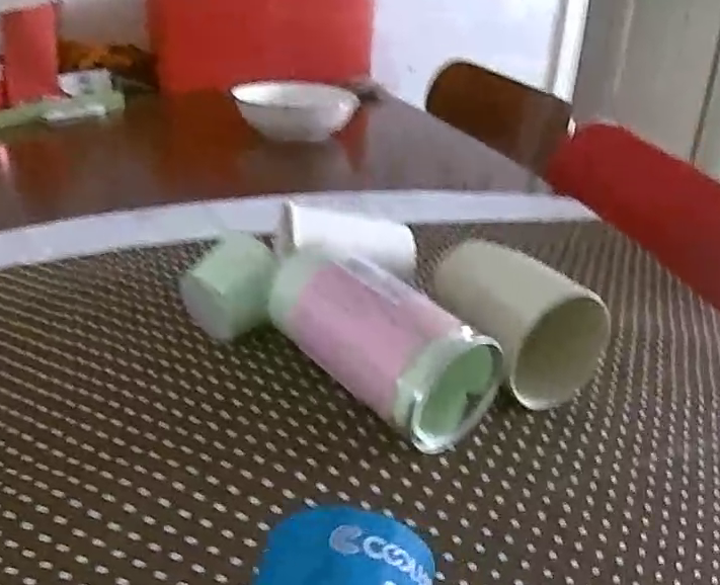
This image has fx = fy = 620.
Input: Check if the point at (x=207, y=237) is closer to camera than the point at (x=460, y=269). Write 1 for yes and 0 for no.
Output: 0
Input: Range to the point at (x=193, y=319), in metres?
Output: ~0.418 m
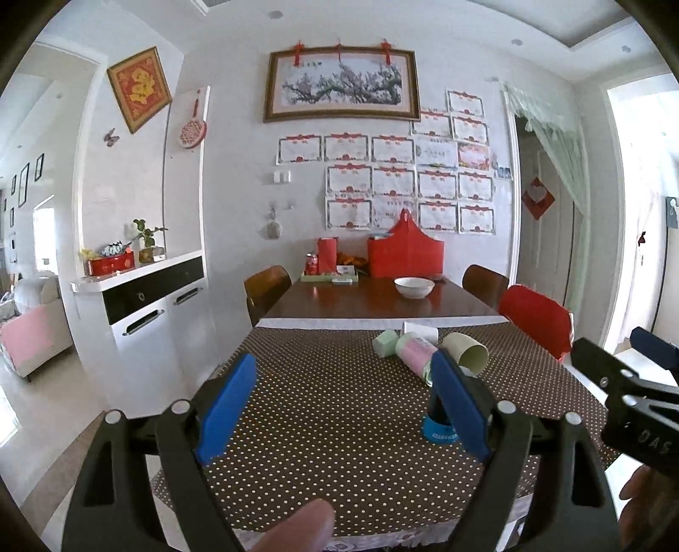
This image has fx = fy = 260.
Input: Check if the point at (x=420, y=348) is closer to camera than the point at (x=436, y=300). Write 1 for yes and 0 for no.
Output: 1
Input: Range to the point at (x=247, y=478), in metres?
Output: ~0.262 m
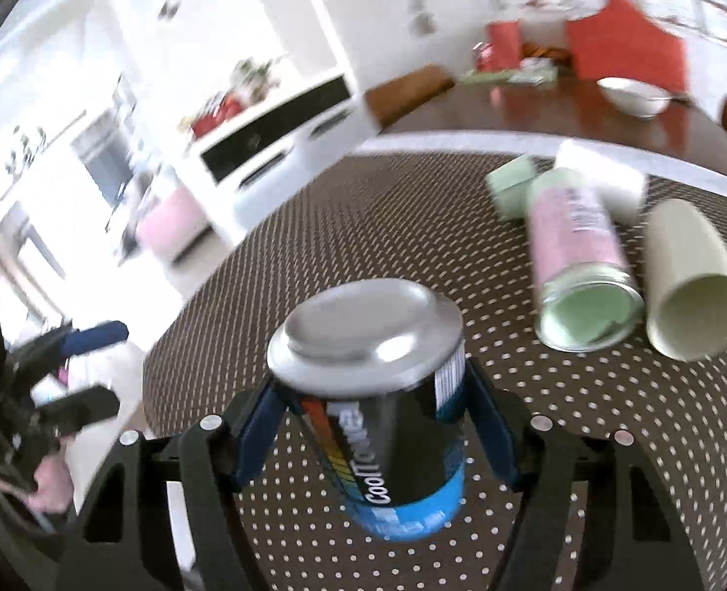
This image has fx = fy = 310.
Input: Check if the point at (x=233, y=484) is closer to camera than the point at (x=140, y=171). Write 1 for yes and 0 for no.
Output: 1
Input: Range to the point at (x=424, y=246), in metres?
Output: ~0.308 m
